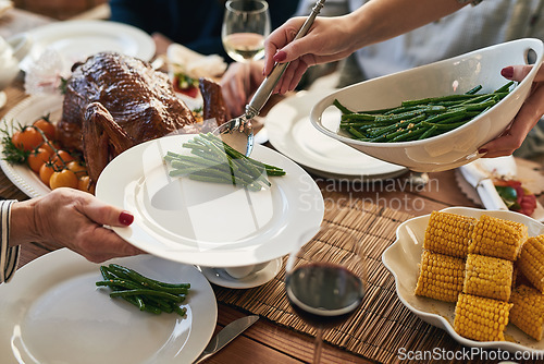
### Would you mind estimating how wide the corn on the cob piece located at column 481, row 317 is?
roughly 0.045 meters

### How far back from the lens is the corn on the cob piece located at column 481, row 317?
roughly 0.797 meters

